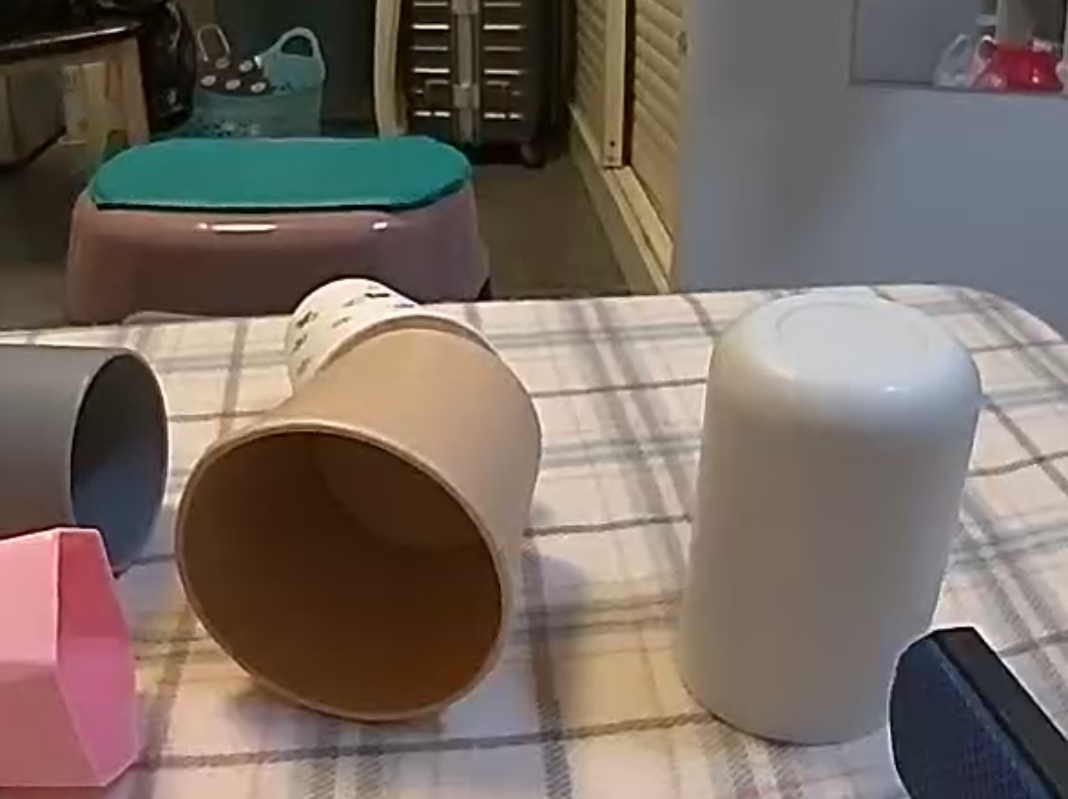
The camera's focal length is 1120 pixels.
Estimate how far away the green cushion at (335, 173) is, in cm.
92.0
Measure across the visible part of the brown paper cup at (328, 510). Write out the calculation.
True size ≈ 8.4 cm
Endpoints: (187, 483), (519, 547)
Apparent size = √((519 − 187)² + (547 − 483)²) = 338 px
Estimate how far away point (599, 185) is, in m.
2.164
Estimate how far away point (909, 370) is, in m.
0.236
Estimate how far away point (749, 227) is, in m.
1.319
